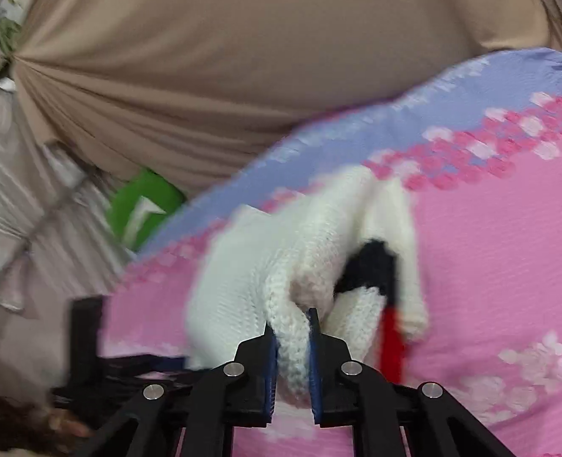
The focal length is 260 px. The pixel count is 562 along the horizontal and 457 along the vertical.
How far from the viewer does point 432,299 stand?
0.552ft

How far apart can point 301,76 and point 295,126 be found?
15.0 cm

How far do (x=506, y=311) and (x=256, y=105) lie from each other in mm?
599

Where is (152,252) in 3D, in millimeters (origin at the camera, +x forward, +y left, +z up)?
(762, 412, -70)

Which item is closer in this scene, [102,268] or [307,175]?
[307,175]

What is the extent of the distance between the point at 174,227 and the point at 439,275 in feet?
2.395

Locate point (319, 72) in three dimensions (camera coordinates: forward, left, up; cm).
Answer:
(46.5, -7.4, 32.3)

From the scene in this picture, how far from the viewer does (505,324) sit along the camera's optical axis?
0.378 ft

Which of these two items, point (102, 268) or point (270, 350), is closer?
point (270, 350)

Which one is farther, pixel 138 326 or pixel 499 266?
pixel 138 326

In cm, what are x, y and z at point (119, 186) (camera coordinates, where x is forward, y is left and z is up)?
(93.8, 67.8, 18.8)

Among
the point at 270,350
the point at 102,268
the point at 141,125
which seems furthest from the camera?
the point at 102,268

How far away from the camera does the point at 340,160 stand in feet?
1.291

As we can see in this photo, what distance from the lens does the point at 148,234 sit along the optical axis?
2.981 ft

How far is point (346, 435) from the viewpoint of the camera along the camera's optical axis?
13.3cm

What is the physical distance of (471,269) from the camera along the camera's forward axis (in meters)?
0.160

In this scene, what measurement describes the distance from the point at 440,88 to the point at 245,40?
376mm

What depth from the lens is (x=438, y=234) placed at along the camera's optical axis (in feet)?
0.665

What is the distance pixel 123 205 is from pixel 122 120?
344 millimetres

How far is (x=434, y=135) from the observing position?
0.946ft

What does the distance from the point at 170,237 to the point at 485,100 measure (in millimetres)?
796

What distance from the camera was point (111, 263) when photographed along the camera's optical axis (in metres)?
0.889

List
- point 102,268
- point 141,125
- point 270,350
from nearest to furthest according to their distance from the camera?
point 270,350, point 141,125, point 102,268
